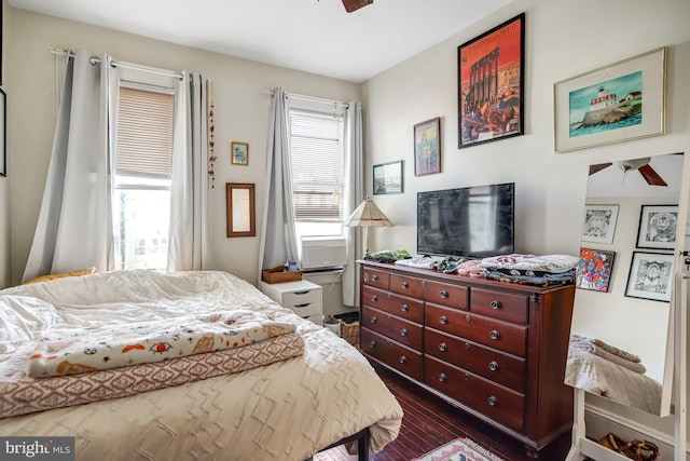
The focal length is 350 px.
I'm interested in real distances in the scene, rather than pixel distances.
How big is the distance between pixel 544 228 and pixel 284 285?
2131mm

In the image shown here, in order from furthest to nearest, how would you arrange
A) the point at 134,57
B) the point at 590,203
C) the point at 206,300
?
the point at 134,57 > the point at 206,300 > the point at 590,203

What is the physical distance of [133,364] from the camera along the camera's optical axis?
1160 millimetres

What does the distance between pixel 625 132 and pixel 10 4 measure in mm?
4073

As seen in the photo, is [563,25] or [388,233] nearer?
[563,25]

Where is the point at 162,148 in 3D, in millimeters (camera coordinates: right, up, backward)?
(-1574, 706, -3043)

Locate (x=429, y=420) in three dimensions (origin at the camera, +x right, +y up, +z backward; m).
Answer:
(0.53, -1.19, -2.22)

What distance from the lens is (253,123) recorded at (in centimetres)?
342

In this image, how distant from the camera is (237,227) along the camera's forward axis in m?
3.35

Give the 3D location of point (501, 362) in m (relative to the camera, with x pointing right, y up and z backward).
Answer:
(0.86, -0.72, -1.94)

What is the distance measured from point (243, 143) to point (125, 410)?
2716 millimetres

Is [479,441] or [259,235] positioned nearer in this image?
[479,441]

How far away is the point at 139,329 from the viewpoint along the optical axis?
142 centimetres

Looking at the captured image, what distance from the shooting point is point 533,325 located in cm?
179

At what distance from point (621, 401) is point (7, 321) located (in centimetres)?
285

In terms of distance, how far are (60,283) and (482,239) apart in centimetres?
281

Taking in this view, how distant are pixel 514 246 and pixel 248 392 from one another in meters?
1.98

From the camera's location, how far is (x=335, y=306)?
389 centimetres

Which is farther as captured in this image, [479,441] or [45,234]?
[45,234]

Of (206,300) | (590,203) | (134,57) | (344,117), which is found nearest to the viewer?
(590,203)

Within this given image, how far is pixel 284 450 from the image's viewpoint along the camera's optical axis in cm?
114

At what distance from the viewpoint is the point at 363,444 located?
1.39m

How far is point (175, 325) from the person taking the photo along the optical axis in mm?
1462
